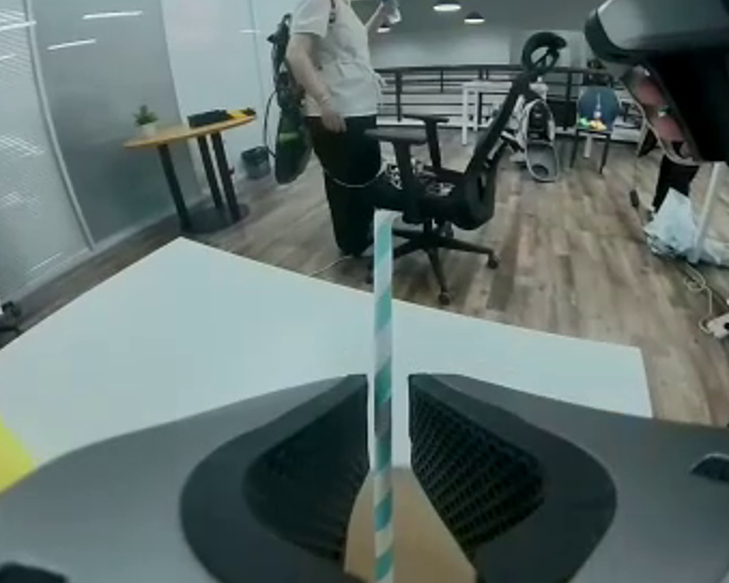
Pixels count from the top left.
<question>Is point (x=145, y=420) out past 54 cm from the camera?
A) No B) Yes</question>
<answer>A)</answer>
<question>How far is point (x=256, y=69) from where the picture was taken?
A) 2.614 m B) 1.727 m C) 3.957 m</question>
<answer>A)</answer>
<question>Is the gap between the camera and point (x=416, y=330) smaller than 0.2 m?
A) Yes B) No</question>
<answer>B)</answer>
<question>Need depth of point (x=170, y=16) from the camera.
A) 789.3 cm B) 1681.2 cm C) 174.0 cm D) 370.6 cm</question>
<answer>C)</answer>
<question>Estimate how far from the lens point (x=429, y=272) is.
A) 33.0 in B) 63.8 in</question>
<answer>B)</answer>
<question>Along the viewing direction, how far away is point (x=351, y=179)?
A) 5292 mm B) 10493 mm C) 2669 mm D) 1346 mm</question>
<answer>D)</answer>
